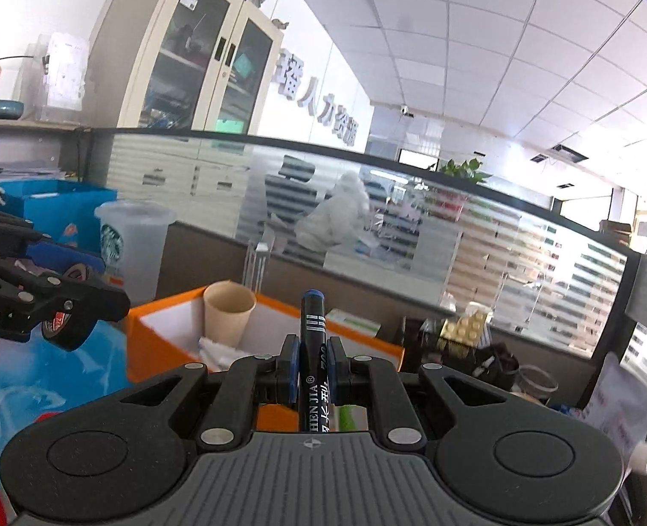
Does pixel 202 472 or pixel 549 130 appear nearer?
pixel 202 472

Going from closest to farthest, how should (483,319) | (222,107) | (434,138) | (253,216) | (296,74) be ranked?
1. (483,319)
2. (253,216)
3. (222,107)
4. (296,74)
5. (434,138)

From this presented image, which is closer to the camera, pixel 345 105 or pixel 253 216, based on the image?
pixel 253 216

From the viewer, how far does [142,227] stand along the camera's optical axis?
475 millimetres

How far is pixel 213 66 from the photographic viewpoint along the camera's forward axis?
3.454 feet

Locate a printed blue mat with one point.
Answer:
(44, 390)

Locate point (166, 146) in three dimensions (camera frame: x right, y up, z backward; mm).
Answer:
(-380, 288, -673)

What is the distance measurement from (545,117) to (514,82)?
33.36 inches

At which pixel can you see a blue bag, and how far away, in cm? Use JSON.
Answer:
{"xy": [53, 207], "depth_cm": 42.0}

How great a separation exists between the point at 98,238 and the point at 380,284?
1.932 feet

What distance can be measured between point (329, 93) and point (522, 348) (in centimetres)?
331.6

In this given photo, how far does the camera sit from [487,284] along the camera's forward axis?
1.572ft

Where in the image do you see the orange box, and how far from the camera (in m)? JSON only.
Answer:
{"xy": [160, 356], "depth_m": 0.286}

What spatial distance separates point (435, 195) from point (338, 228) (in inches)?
7.05

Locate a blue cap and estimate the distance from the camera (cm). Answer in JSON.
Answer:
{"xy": [313, 326], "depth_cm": 13.5}

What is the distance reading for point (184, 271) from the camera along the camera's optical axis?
68.2 cm

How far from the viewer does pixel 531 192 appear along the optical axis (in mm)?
4299

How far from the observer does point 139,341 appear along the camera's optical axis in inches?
11.79

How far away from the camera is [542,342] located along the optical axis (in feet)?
1.466

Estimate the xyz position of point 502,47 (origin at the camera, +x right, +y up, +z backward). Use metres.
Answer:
(1.509, 1.793, -1.878)

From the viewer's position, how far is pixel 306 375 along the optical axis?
11.4 cm
